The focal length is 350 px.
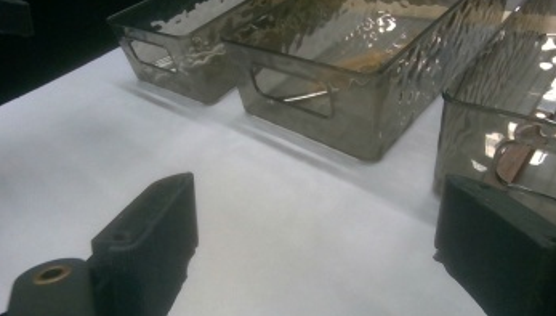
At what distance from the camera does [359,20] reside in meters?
0.44

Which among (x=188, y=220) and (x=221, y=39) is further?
(x=221, y=39)

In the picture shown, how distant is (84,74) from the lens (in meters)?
0.49

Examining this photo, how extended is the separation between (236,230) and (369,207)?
0.09 meters

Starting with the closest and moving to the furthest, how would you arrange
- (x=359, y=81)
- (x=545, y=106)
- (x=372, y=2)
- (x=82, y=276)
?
(x=82, y=276) → (x=359, y=81) → (x=545, y=106) → (x=372, y=2)

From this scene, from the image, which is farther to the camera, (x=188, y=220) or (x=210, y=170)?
(x=210, y=170)

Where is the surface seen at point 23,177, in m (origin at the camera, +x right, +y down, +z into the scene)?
(-0.245, 0.019, 0.338)

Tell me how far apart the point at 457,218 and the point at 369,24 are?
0.41 meters

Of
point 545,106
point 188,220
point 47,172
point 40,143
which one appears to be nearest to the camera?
point 188,220

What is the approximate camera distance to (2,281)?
247 mm

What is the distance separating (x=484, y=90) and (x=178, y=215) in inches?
9.75

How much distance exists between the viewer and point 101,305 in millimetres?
64

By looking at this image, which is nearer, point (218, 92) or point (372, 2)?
point (218, 92)

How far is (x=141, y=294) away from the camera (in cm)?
6.7

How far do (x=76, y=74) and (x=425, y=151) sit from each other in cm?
47.1

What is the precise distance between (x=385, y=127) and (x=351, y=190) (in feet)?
0.17

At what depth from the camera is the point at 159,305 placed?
0.07 meters

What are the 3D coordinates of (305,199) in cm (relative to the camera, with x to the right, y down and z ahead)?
(2.0, 3.0, 25.0)

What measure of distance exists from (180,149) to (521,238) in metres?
0.29

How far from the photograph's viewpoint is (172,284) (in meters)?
0.08

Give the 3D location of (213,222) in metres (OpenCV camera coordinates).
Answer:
(-0.046, 0.046, 0.251)

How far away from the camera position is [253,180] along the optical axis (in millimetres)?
275

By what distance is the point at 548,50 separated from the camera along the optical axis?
0.33 meters
